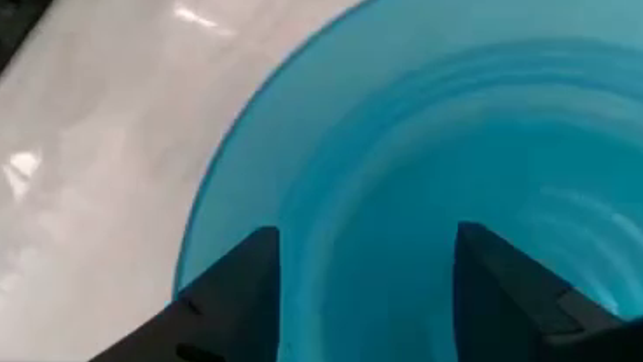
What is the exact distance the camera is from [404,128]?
0.441ft

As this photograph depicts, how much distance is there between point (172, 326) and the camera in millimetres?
66

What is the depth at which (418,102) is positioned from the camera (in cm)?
13.4

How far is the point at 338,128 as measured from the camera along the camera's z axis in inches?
5.29

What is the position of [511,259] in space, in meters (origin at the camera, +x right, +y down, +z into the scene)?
(0.027, 0.011, 0.084)

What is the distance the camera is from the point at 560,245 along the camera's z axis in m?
0.128

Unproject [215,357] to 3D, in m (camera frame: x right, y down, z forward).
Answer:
(-0.012, 0.019, 0.061)

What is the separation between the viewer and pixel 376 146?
5.30 inches

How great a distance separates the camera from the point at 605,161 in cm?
12.8

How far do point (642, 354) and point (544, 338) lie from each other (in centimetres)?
2.0

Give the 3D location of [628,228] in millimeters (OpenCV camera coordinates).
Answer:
(66, 10, 126)

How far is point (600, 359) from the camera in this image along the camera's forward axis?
5.0 centimetres

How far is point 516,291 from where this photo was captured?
0.242ft

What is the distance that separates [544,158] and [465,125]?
0.74 inches

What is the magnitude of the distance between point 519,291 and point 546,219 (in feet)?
0.203
